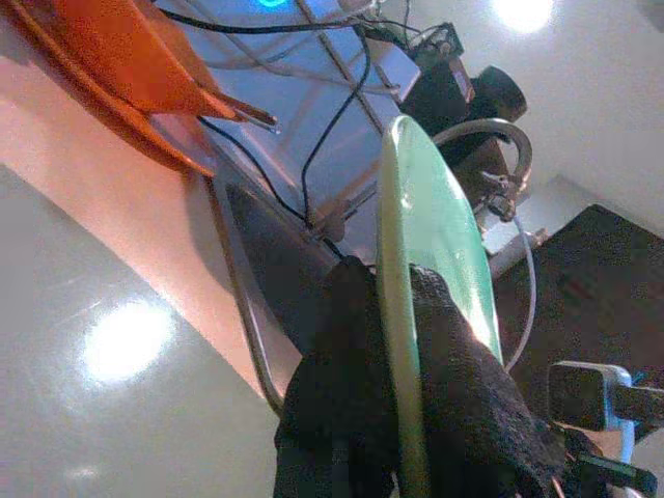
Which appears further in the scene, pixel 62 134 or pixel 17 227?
pixel 62 134

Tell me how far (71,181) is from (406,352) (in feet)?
0.636

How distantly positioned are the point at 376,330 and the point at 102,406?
4.19 inches

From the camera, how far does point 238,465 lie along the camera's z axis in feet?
0.551

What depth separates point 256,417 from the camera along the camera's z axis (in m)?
0.199

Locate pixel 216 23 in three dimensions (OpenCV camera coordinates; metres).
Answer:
(-0.139, -0.268, 0.490)

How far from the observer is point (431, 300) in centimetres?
7.2

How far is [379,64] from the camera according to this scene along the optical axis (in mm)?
580

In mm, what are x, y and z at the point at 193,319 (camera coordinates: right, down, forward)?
(-70, 33, 207)

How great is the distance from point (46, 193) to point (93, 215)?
0.075ft

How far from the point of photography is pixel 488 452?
2.11 inches

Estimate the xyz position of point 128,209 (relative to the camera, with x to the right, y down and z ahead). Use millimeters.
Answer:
(-111, -23, 225)

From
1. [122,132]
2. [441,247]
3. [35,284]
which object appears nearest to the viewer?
[35,284]

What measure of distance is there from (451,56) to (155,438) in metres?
0.775

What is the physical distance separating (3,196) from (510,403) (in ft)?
0.568

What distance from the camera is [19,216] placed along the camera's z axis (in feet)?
0.490

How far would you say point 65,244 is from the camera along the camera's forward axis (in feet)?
0.530

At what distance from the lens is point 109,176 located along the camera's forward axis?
230 mm

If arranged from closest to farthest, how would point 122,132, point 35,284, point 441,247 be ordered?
1. point 35,284
2. point 441,247
3. point 122,132

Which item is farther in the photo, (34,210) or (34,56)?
(34,56)

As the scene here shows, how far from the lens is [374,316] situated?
0.224 feet

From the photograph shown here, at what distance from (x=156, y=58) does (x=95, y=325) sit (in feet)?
0.642

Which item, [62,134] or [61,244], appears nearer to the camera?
[61,244]
